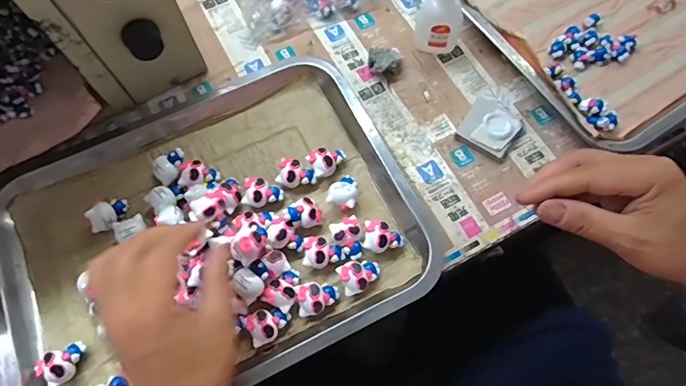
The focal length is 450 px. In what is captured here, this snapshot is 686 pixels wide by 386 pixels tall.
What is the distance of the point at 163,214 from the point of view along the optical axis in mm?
378

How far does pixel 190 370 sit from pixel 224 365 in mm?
23

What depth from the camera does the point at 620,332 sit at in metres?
1.013

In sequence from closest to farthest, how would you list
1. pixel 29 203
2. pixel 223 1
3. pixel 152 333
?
pixel 152 333 → pixel 29 203 → pixel 223 1

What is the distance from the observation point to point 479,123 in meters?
0.431

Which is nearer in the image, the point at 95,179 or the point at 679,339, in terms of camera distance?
the point at 679,339

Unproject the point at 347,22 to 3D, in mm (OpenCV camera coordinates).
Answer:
(5, -188, 495)

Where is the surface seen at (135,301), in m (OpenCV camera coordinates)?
(-0.121, 0.063, 0.261)

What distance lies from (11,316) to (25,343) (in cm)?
2.5

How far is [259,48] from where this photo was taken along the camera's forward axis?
1.582ft

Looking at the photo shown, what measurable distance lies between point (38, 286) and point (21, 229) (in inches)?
2.21

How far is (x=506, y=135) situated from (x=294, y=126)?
0.204 m

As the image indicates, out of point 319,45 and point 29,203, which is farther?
point 319,45

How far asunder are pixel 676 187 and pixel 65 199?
1.578ft

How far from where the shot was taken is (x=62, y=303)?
14.94 inches

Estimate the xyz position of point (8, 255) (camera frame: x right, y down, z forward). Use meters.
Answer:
(-0.284, 0.053, 0.381)

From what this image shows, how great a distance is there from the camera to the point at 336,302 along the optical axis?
1.232 ft

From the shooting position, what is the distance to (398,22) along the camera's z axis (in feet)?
1.628

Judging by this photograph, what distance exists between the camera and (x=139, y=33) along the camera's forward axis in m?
0.380

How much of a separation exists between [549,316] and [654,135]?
0.207 meters

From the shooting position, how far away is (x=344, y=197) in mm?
391

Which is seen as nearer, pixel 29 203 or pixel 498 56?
pixel 29 203

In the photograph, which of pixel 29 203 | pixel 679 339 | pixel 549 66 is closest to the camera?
pixel 679 339
